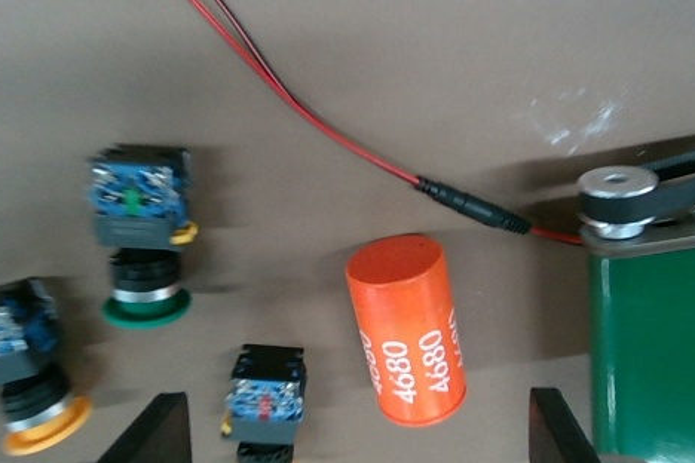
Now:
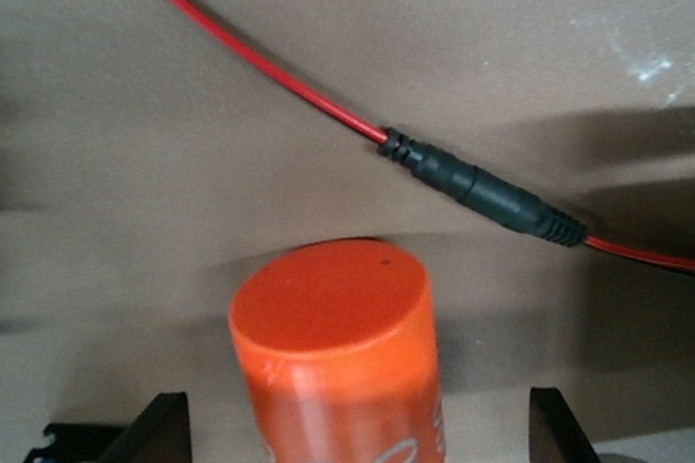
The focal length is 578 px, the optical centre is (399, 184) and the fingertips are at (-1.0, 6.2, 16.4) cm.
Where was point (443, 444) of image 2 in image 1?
[456, 340]
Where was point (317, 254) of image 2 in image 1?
[387, 242]
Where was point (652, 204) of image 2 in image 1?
[570, 209]
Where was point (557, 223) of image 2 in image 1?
[513, 221]
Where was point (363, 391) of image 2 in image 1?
[412, 303]
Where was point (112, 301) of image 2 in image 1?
[280, 273]
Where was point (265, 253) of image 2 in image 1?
[360, 243]
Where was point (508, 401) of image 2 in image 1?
[498, 329]
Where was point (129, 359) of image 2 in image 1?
[287, 305]
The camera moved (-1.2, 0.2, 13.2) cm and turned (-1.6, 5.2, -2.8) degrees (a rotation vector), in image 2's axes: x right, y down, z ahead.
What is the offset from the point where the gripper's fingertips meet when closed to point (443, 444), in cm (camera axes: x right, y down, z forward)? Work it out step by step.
In image 1: (456, 340)
Lens distortion: small
Without the rotation = (456, 340) rotated by (1.6, -5.2, 2.8) degrees = (396, 323)
Disparity in y = 323 - 444 = -121 px
Pixels from centre = 323 - 184 = 139 px
Depth = (focal length * move down - pixels from centre * move ahead) / disparity = (578 * 0.2 - 139 * 13.2) / (-121) = (115.6 - 1834.8) / (-121) = -1719.2 / (-121) = 14.2 cm
Right of the camera = (x - centre x) * depth / focal length = (443 - 399) * 14.2 / 578 = 1.1 cm
Down from the camera = (y - centre y) * depth / focal length = (444 - 184) * 14.2 / 578 = 6.4 cm
Offset = (right, down, depth) - fingertips = (1.1, 6.4, 14.2) - (-1.0, 6.2, 16.4) = (2.1, 0.2, -2.2) cm
Between the fingers? maybe
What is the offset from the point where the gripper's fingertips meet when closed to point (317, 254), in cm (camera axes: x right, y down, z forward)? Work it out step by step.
In image 1: (387, 242)
Lens distortion: small
Without the rotation = (387, 242) rotated by (1.6, -5.2, 2.8) degrees = (332, 224)
Disparity in y = 224 - 254 = -30 px
Pixels from centre = 224 - 184 = 40 px
Depth = (focal length * move down - pixels from centre * move ahead) / disparity = (578 * 0.2 - 40 * 13.2) / (-30) = (115.6 - 528) / (-30) = -412.4 / (-30) = 13.7 cm
Right of the camera = (x - centre x) * depth / focal length = (317 - 399) * 13.7 / 578 = -1.9 cm
Down from the camera = (y - centre y) * depth / focal length = (254 - 184) * 13.7 / 578 = 1.7 cm
Offset = (right, down, depth) - fingertips = (-1.9, 1.7, 13.7) - (-1.0, 6.2, 16.4) = (-0.9, -4.5, -2.7) cm
Between the fingers? no
